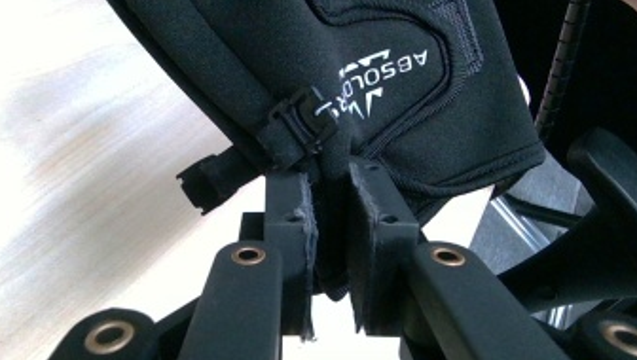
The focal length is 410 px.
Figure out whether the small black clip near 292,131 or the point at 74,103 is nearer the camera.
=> small black clip near 292,131
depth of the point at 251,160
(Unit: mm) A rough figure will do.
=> 99
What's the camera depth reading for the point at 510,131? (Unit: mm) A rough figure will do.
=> 155
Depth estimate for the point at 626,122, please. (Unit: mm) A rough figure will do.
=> 433
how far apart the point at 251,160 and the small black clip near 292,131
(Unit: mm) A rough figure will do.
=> 13
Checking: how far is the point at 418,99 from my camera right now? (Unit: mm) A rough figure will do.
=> 129
